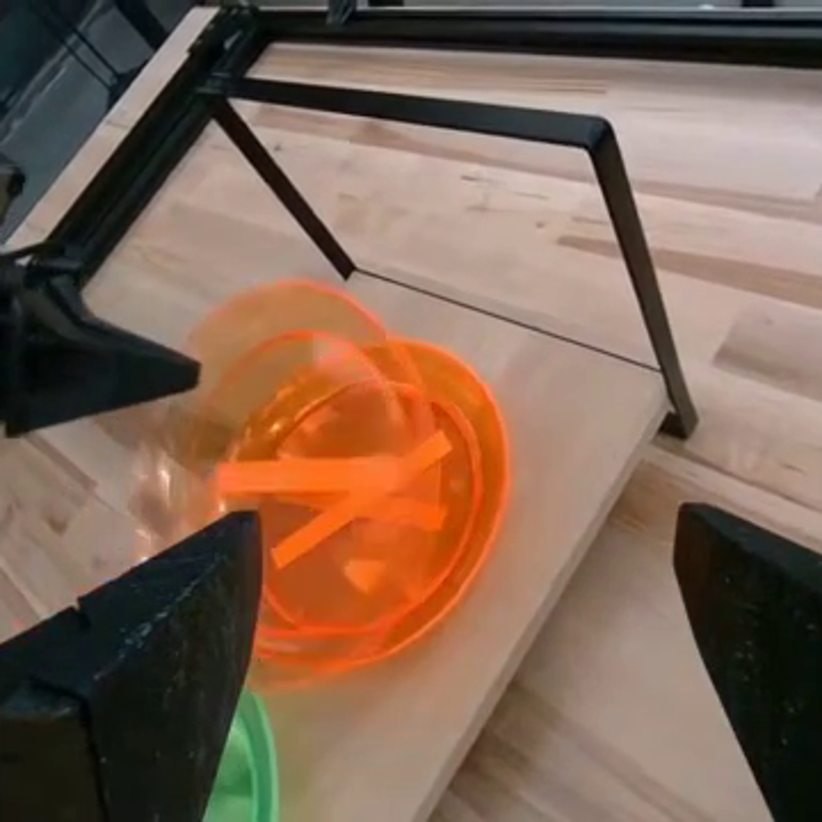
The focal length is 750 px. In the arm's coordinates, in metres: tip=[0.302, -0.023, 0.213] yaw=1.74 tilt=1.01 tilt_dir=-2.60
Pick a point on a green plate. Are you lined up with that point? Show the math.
Green plate: at (245, 784)
Going straight down, the gripper lands at: (732, 740)
Error right in the picture ≈ -0.185 m
Error up in the picture ≈ -0.012 m
Picture right, in the arm's axes = (cos(yaw), sin(yaw)) = (cos(1.74), sin(1.74)) = (-0.168, 0.986)
Picture up, in the arm's axes = (-sin(yaw), cos(yaw)) = (-0.986, -0.168)
Move = error right × picture right + error up × picture up = -0.185 × (-0.168, 0.986) + (-0.012) × (-0.986, -0.168) = (0.043, -0.180) m
New position = tip + move = (0.302, -0.023) + (0.043, -0.180) = (0.345, -0.203) m
Length of the move = √(0.043² + (-0.180)²) = 0.185 m
Lined up (within 0.02 m)? 0.185 ≥ 0.02, so no
